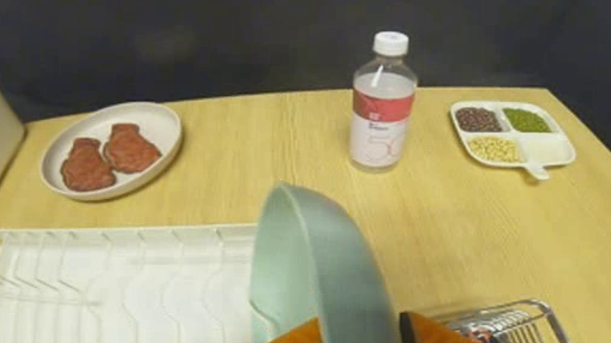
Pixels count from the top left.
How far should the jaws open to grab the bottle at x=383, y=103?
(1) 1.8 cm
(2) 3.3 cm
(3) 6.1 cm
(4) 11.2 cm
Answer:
(3) 6.1 cm
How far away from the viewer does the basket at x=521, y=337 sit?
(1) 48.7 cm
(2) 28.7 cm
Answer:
(2) 28.7 cm
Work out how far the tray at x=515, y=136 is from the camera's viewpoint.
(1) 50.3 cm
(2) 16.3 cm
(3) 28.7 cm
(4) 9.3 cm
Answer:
(1) 50.3 cm
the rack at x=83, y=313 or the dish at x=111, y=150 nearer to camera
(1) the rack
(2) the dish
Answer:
(1) the rack
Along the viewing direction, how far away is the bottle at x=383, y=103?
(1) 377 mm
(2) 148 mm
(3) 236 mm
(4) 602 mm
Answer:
(1) 377 mm
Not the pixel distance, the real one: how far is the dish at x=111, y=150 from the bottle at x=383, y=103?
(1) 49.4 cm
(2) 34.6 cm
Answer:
(2) 34.6 cm
